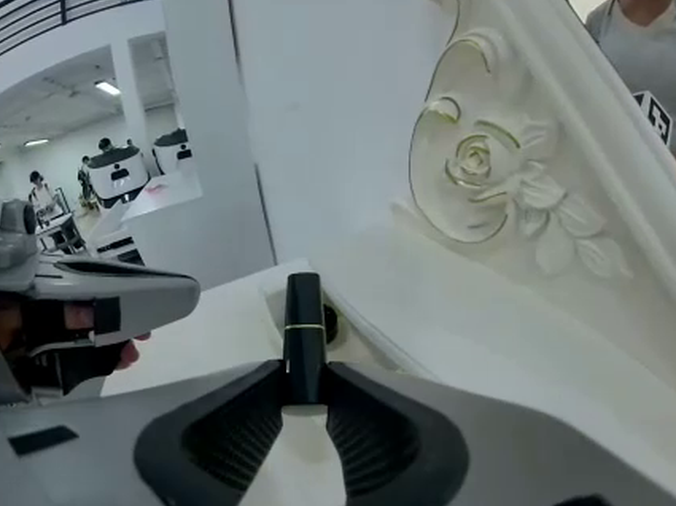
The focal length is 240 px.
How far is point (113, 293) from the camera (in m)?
0.10
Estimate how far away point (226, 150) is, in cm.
89.5
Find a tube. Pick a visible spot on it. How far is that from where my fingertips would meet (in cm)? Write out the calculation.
Where the fingertips would meet: at (293, 356), depth ≈ 10.7 cm
Tube: at (304, 333), depth ≈ 11.7 cm
Forward = object depth − fingertip depth = 11.7 − 10.7 = 1.0 cm
Right of the fingertips ≈ 0.5 cm
Down from the fingertips ≈ -0.8 cm
Total distance = √(forward² + right² + down²) = √(1.0² + 0.5² + (-0.8)²) = 1.4 cm
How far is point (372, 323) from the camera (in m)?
0.17
